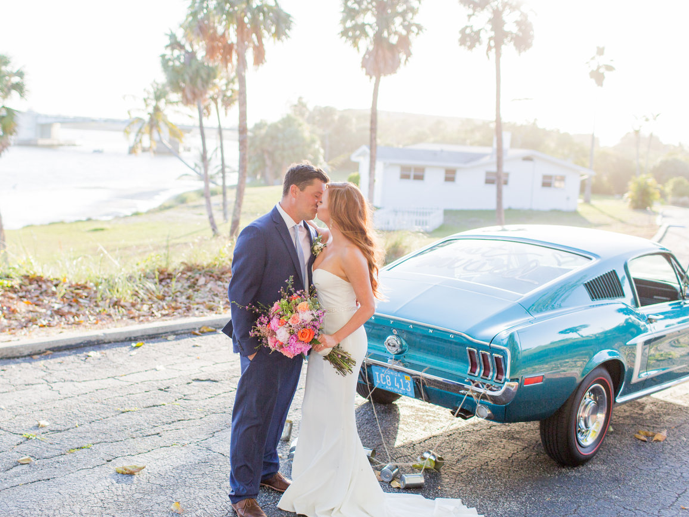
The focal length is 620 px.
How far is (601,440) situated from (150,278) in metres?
6.93

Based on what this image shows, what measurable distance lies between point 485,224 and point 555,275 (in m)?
29.9

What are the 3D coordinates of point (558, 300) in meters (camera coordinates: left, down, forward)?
(-1.48, 0.29, 4.32)

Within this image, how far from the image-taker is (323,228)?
3918mm

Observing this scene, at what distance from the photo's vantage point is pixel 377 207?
39238 millimetres

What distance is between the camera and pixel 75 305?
26.0 feet

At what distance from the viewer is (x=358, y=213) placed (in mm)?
3405

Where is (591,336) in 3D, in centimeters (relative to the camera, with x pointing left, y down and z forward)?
(-167, 53, 424)

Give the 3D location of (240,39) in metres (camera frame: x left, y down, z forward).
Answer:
(3.88, -8.17, 23.05)

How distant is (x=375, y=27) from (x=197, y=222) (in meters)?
24.1

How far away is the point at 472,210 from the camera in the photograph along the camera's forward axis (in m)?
42.2

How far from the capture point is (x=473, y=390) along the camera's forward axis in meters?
3.87

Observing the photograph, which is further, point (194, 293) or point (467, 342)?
point (194, 293)

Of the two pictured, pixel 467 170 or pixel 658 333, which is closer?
pixel 658 333

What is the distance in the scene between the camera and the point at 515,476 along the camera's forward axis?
4.21 meters

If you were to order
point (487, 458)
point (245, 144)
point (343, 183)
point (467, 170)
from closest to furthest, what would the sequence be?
point (343, 183), point (487, 458), point (245, 144), point (467, 170)

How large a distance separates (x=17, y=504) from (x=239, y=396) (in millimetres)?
1441

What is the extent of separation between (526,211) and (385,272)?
127ft

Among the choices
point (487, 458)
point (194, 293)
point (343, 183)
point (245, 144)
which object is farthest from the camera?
point (245, 144)

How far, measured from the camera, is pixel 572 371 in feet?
13.4

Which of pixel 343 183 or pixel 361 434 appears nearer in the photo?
pixel 343 183

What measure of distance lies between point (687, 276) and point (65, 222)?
160 feet

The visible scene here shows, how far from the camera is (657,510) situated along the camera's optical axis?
3838 mm
